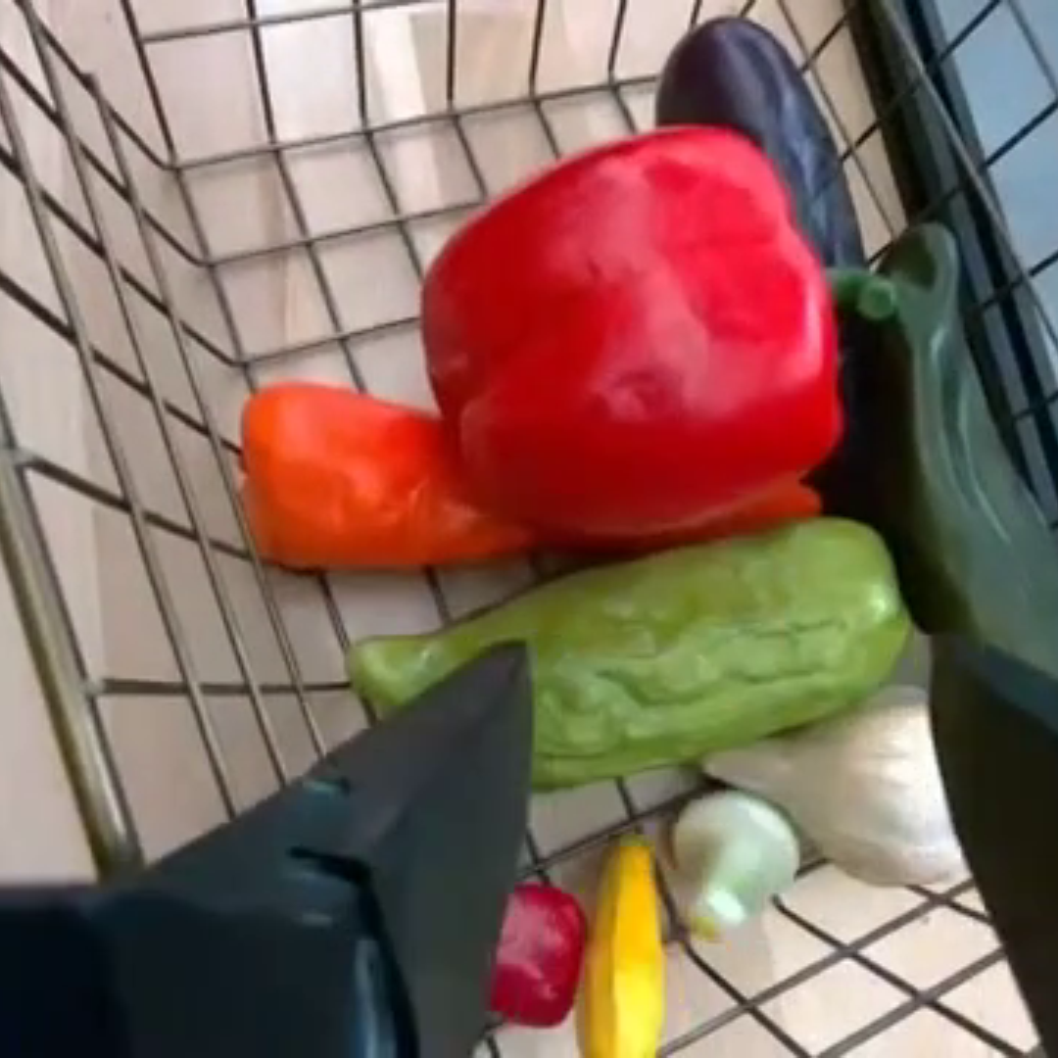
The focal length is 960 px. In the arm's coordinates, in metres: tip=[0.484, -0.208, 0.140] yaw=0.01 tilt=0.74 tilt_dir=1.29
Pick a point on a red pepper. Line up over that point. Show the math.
Red pepper: pixel (633, 324)
Where the gripper would land: (557, 772)
Gap right in the picture ~ 0.001 m
Gap up in the picture ~ 0.074 m
Picture right, in the arm's axes = (cos(yaw), sin(yaw)) = (cos(0.01), sin(0.01)) = (1.000, 0.010)
Picture up, in the arm's axes = (-sin(yaw), cos(yaw)) = (-0.010, 1.000)
Move = gap right * picture right + gap up * picture up = 0.001 * (1.000, 0.010) + 0.074 * (-0.010, 1.000) = (0.000, 0.074) m
Target = tip + move = (0.484, -0.208) + (0.000, 0.074) = (0.484, -0.134) m
Length of the move = sqrt(0.000**2 + 0.074**2) = 0.074 m
Already lined up (within 0.02 m)? 0.074 >= 0.02, so no
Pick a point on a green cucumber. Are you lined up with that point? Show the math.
Green cucumber: pixel (633, 653)
Where the gripper would land: (557, 772)
Gap right in the picture ~ 0.014 m
Gap up in the picture ~ 0.025 m
Picture right, in the arm's axes = (cos(yaw), sin(yaw)) = (cos(0.01), sin(0.01)) = (1.000, 0.010)
Picture up, in the arm's axes = (-sin(yaw), cos(yaw)) = (-0.010, 1.000)
Move = gap right * picture right + gap up * picture up = 0.014 * (1.000, 0.010) + 0.025 * (-0.010, 1.000) = (0.014, 0.025) m
Target = tip + move = (0.484, -0.208) + (0.014, 0.025) = (0.498, -0.183) m
Length of the move = sqrt(0.014**2 + 0.025**2) = 0.029 m
Lined up (within 0.02 m)? 0.029 >= 0.02, so no
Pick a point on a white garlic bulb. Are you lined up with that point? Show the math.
White garlic bulb: pixel (871, 800)
Where the gripper would land: (557, 772)
Gap right in the picture ~ 0.075 m
Gap up in the picture ~ -0.004 m
Picture right, in the arm's axes = (cos(yaw), sin(yaw)) = (cos(0.01), sin(0.01)) = (1.000, 0.010)
Picture up, in the arm's axes = (-sin(yaw), cos(yaw)) = (-0.010, 1.000)
Move = gap right * picture right + gap up * picture up = 0.075 * (1.000, 0.010) + (-0.004) * (-0.010, 1.000) = (0.075, -0.003) m
Target = tip + move = (0.484, -0.208) + (0.075, -0.003) = (0.559, -0.211) m
Length of the move = sqrt(0.075**2 + (-0.003)**2) = 0.075 m
Lined up (within 0.02 m)? 0.075 >= 0.02, so no
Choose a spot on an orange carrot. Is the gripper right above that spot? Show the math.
Orange carrot: pixel (354, 483)
Where the gripper would land: (557, 772)
Gap right in the picture ~ -0.047 m
Gap up in the picture ~ 0.059 m
Picture right, in the arm's axes = (cos(yaw), sin(yaw)) = (cos(0.01), sin(0.01)) = (1.000, 0.010)
Picture up, in the arm's axes = (-sin(yaw), cos(yaw)) = (-0.010, 1.000)
Move = gap right * picture right + gap up * picture up = -0.047 * (1.000, 0.010) + 0.059 * (-0.010, 1.000) = (-0.048, 0.059) m
Target = tip + move = (0.484, -0.208) + (-0.048, 0.059) = (0.436, -0.149) m
Length of the move = sqrt((-0.048)**2 + 0.059**2) = 0.076 m
Lined up (within 0.02 m)? 0.076 >= 0.02, so no
